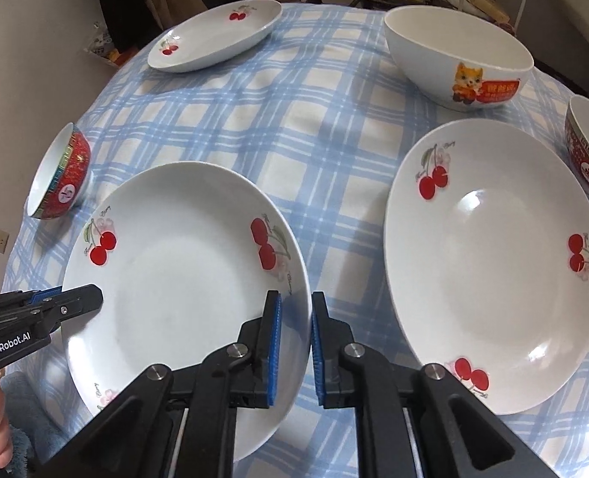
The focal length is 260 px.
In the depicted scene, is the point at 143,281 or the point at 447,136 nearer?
the point at 447,136

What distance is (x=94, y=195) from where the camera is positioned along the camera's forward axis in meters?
0.208

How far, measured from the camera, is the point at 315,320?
10.6cm

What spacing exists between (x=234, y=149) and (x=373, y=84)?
130 mm

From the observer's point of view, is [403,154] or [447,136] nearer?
[447,136]

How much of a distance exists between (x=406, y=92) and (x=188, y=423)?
25.1 cm

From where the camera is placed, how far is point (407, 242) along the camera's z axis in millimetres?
133

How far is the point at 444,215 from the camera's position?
0.486ft

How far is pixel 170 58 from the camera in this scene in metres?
0.272

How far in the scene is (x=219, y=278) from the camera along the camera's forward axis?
0.158 m

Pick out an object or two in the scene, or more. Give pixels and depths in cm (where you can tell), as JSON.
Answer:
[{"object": "red patterned bowl", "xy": [61, 173]}, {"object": "checked tablecloth", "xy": [316, 153], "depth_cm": 17.5}]

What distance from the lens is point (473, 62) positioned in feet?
0.362

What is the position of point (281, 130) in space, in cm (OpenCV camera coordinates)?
(-0.9, -8.0, 18.2)

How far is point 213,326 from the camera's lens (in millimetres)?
149

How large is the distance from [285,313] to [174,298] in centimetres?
7.9

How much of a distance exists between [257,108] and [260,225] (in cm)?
11.3

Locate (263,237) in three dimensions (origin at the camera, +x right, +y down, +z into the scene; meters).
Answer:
(-0.017, -0.001, 0.146)

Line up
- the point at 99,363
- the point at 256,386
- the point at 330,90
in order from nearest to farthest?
the point at 256,386 < the point at 99,363 < the point at 330,90
